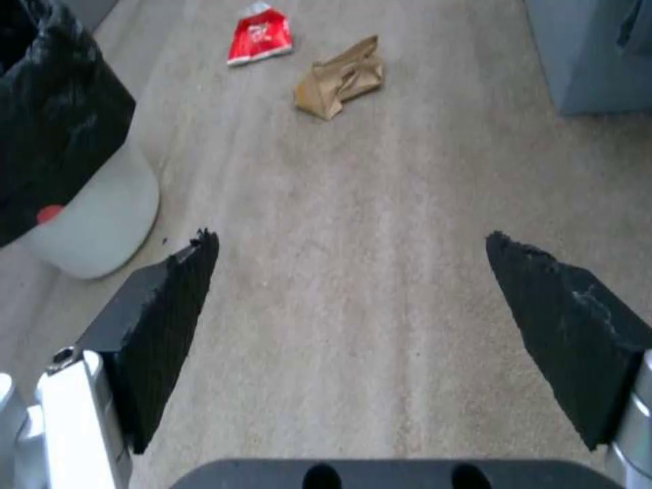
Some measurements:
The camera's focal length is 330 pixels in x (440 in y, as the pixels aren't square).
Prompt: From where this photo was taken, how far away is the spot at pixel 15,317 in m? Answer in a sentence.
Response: The spot at pixel 15,317 appears at a camera distance of 0.592 meters.

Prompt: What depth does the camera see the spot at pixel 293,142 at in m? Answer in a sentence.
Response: The spot at pixel 293,142 lies at roughly 0.633 meters from the camera.

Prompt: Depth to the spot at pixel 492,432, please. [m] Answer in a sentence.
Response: The distance between the lens and the spot at pixel 492,432 is 0.361 meters.

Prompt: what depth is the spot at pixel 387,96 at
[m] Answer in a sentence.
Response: The camera sees the spot at pixel 387,96 at a depth of 0.632 meters.

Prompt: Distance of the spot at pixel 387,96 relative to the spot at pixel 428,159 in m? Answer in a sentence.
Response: The straight-line distance between the spot at pixel 428,159 and the spot at pixel 387,96 is 0.148 meters.

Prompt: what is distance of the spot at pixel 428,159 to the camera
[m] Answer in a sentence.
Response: The z-distance from the camera to the spot at pixel 428,159 is 0.544 meters.

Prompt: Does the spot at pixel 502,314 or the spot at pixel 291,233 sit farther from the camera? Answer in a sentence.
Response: As for the spot at pixel 502,314 and the spot at pixel 291,233, the farther away is the spot at pixel 291,233.

